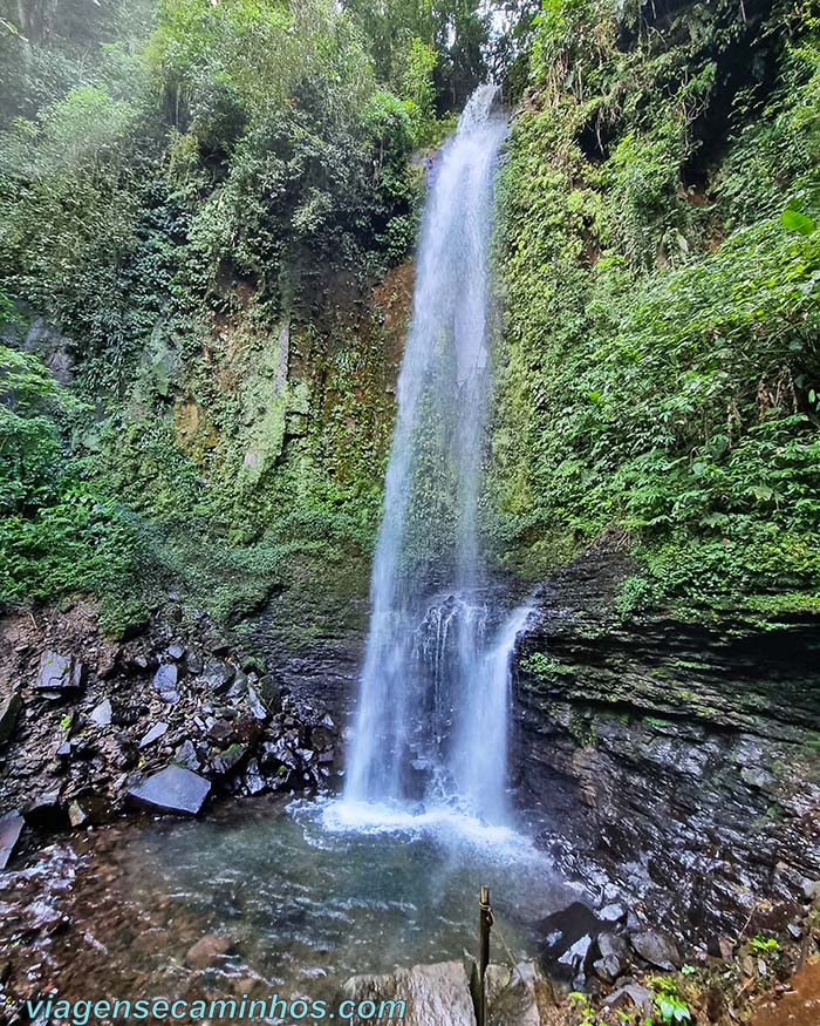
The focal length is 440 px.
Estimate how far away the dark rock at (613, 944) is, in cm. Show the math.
Opposite edges: (597, 945), (628, 945)
Physical span ≈ 22.3 cm
Span in pixels = 628 - 597 = 31 px
Distance from the camera = focal length · physical span / span in pixels = 440 · 22.3 / 31 = 316.5 cm
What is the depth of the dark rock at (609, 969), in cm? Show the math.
Opposite edges: (596, 959), (614, 982)
Physical span ≈ 20.1 cm
Span in pixels = √((614 - 596)² + (982 - 959)²) = 29 px
Distance from the camera = focal length · physical span / span in pixels = 440 · 20.1 / 29 = 305.0 cm
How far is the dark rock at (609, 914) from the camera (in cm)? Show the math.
Opposite edges: (595, 911), (626, 911)
Physical span ≈ 27.0 cm
Span in pixels = 626 - 595 = 31 px
Distance from the camera = focal length · physical span / span in pixels = 440 · 27.0 / 31 = 383.2 cm
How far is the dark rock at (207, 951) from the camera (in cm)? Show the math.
Opposite edges: (187, 963), (228, 936)
Physical span ≈ 36.1 cm
Span in pixels = √((228 - 187)² + (963 - 936)²) = 49 px
Distance from the camera = focal length · physical span / span in pixels = 440 · 36.1 / 49 = 324.2 cm
